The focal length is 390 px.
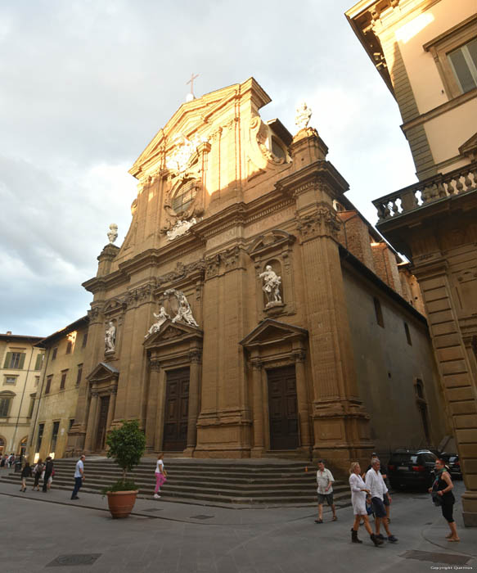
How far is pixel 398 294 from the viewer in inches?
1016

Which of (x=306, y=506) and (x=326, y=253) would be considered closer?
(x=306, y=506)

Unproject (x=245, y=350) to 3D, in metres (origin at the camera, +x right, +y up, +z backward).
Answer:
(0.33, -2.86, -17.45)

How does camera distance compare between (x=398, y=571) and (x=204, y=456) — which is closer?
(x=398, y=571)

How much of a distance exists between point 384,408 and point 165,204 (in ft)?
59.5

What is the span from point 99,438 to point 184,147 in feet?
63.1

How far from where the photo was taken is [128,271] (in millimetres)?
25703

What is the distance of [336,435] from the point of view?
13.4 meters

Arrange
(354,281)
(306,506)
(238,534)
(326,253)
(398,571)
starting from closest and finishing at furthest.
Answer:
(398,571), (238,534), (306,506), (326,253), (354,281)

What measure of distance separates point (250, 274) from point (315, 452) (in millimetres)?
8560

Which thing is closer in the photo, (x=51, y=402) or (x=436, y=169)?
(x=436, y=169)

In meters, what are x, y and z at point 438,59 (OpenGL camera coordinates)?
(6.34, 7.18, -12.41)

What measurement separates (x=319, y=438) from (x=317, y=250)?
23.9 feet

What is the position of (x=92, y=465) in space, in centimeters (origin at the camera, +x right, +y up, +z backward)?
(-649, -797, -1750)

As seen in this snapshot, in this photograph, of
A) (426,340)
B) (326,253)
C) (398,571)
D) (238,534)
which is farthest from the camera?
(426,340)

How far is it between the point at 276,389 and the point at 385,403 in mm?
5353

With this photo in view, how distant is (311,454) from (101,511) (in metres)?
7.12

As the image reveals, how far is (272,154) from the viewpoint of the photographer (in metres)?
21.1

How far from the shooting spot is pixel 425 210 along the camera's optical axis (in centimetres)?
983

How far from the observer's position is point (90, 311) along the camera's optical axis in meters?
27.2

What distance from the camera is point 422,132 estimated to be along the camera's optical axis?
39.5 ft

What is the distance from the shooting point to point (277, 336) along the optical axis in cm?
1645

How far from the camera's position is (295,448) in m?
14.9
